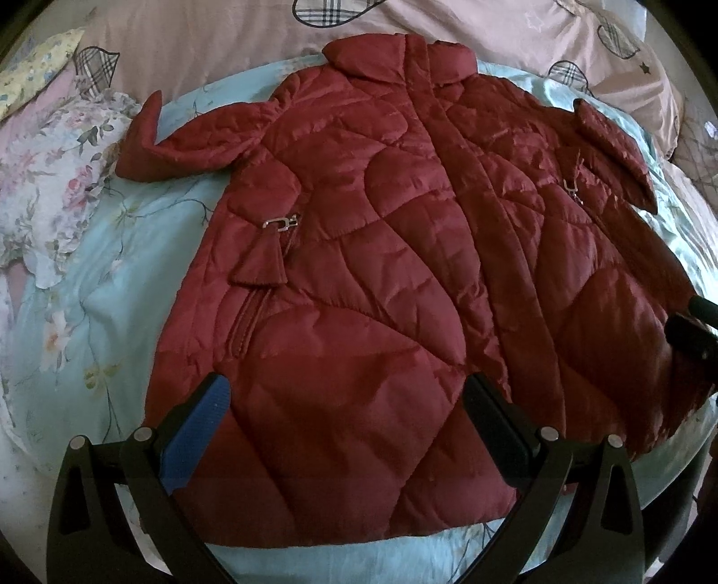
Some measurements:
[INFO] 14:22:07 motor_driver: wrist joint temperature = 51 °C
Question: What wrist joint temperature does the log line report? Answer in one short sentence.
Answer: The wrist joint temperature is 51 °C.

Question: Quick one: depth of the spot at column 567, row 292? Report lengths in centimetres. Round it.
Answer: ~15 centimetres

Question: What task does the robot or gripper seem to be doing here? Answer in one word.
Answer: Folding

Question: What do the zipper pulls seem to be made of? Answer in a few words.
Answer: Silver-coloured metal

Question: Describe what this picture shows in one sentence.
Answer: A dark red quilted jacket is spread out on a bed with light blue floral bedding, with black gripper jaws in the foreground and patterned pillows or bedding behind it.

